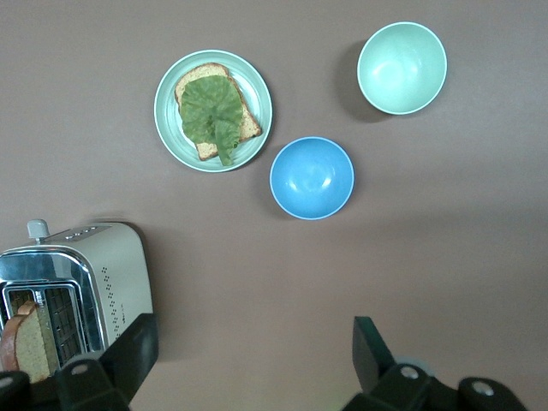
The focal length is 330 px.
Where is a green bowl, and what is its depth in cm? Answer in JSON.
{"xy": [402, 62], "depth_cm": 54.1}
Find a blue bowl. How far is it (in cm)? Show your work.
Location: (312, 170)
Opposite edges: (270, 178), (354, 178)
Size in the image = 354 − 270 = 84 px
Physical size ≈ 13.6 cm
Depth = focal length × physical size ÷ size in the image = 330 × 13.6 ÷ 84 = 53.4 cm
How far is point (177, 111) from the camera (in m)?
0.565
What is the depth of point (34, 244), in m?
0.468
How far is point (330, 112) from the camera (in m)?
0.572
